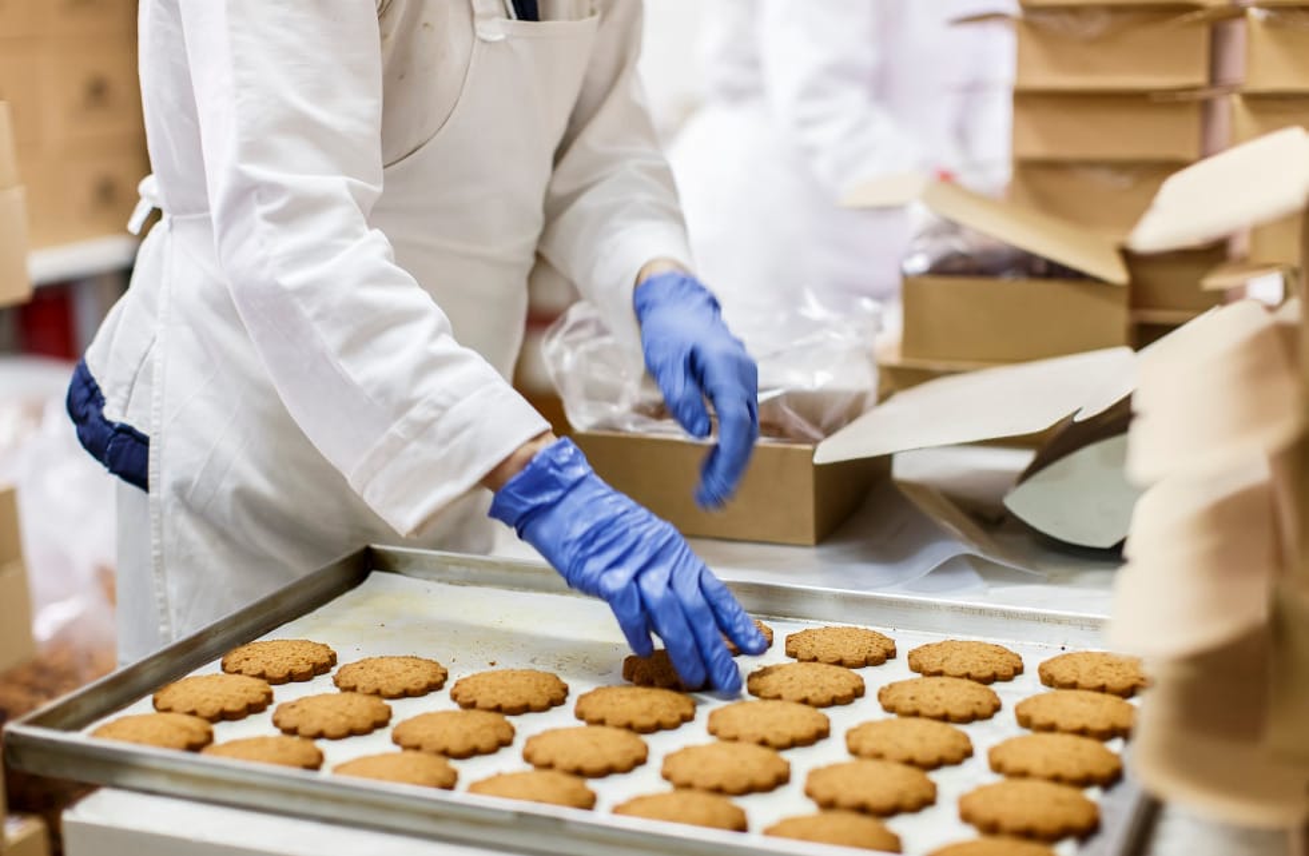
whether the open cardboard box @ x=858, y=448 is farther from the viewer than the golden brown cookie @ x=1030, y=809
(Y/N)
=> Y
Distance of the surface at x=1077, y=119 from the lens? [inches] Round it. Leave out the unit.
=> 70
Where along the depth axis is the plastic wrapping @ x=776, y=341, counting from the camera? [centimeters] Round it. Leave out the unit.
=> 171
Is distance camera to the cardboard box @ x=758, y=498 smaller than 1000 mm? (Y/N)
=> N
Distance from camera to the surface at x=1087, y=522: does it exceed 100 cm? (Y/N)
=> Y
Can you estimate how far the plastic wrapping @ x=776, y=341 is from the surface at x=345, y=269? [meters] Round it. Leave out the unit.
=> 0.52
